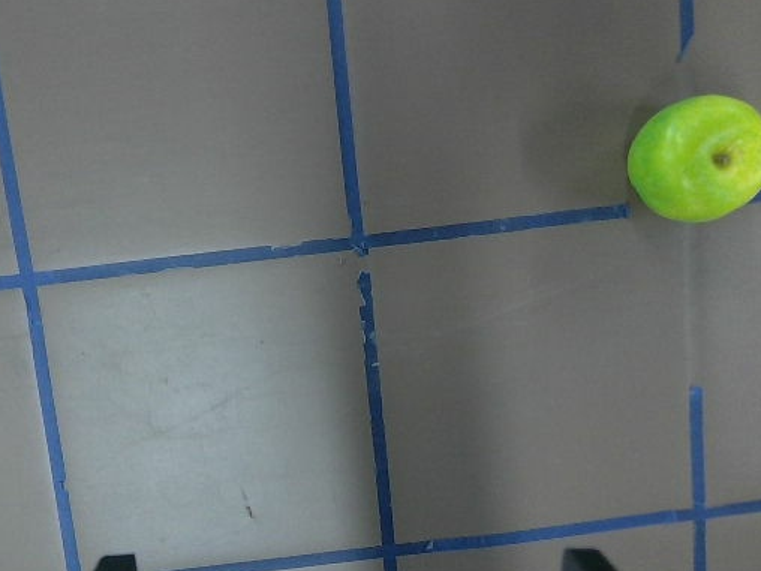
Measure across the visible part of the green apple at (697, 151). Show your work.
Real span ≈ 7.8 cm
Endpoints: (697, 96), (697, 221)
Span in the image = 221 − 96 = 125 px
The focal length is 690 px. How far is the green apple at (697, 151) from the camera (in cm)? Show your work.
Distance = focal length × real span ÷ span in the image = 690 × 7.8 ÷ 125 = 43.1 cm
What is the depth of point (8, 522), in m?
0.52
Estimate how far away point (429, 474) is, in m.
0.52
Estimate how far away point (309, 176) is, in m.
0.49
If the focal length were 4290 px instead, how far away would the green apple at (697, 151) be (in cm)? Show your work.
Distance = focal length × real span ÷ span in the image = 4290 × 7.8 ÷ 125 = 267.7 cm
